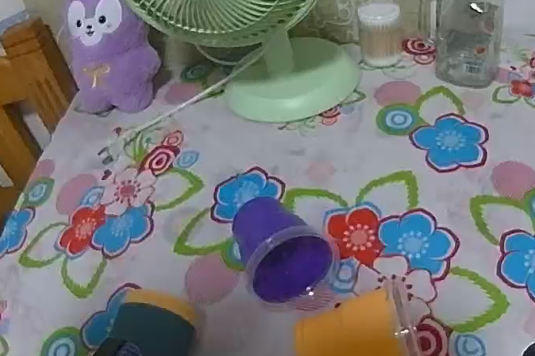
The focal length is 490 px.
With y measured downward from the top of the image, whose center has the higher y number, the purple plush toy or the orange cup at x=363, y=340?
The orange cup.
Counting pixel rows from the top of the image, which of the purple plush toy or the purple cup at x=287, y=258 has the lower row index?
The purple plush toy.
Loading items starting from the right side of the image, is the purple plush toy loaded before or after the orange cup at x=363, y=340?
After.
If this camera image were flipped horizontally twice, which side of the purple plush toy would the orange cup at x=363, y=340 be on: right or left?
Right.
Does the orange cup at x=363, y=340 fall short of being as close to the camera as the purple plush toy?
No.
